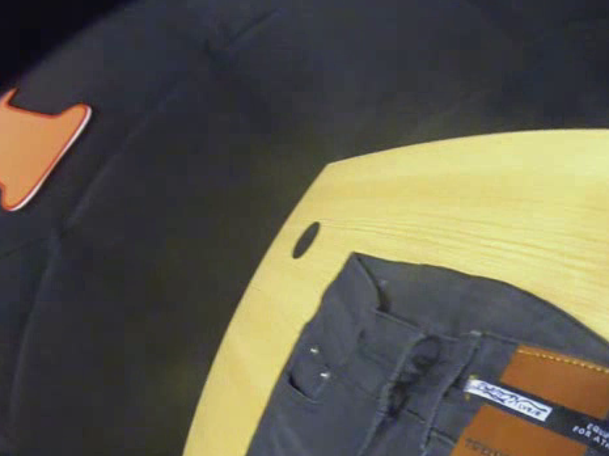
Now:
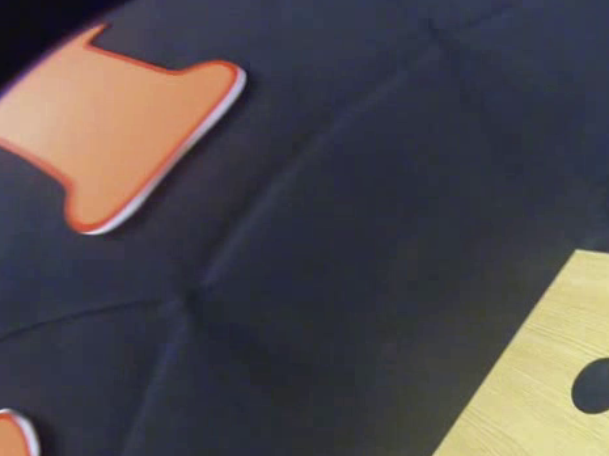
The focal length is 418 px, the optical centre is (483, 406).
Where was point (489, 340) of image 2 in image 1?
[255, 233]
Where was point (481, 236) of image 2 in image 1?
[238, 165]
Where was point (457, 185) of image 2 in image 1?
[219, 137]
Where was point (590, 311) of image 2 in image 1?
[326, 197]
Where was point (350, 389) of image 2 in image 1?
[159, 276]
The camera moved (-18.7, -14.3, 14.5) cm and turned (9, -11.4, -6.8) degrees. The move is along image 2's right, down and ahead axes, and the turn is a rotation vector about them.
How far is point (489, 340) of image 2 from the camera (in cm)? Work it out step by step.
In image 1: (255, 233)
Lens distortion: too large to triangulate
Depth ≈ 41.0 cm
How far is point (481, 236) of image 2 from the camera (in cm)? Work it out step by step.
In image 1: (238, 165)
Lens distortion: too large to triangulate
Depth ≈ 34.4 cm
